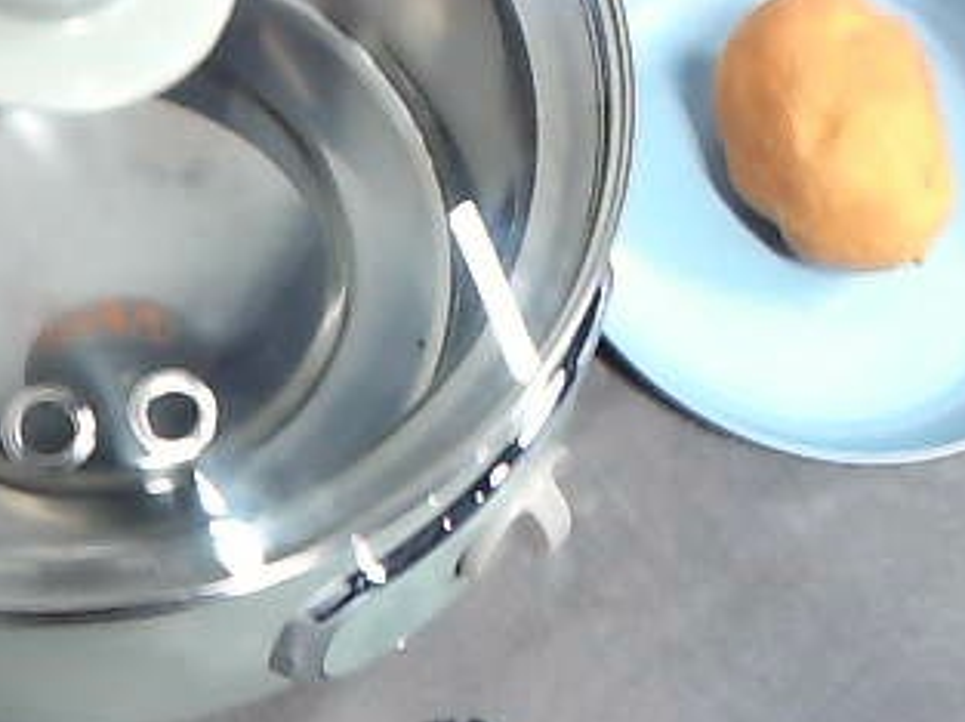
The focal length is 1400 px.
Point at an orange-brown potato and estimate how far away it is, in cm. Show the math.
Position in the image: (833, 121)
Edges: (724, 142), (940, 106)
Span in the image = sqrt((940 - 724)^2 + (142 - 106)^2) = 219 px
Physical span: about 6.5 cm
Depth = focal length * physical span / span in the image = 1400 * 6.5 / 219 = 41.6 cm
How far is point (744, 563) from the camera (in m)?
0.43
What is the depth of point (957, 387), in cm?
45.2
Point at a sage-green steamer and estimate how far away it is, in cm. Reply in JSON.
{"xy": [32, 661], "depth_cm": 28.2}
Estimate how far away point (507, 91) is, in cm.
34.3
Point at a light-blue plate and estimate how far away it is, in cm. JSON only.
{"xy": [895, 377], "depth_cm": 45.1}
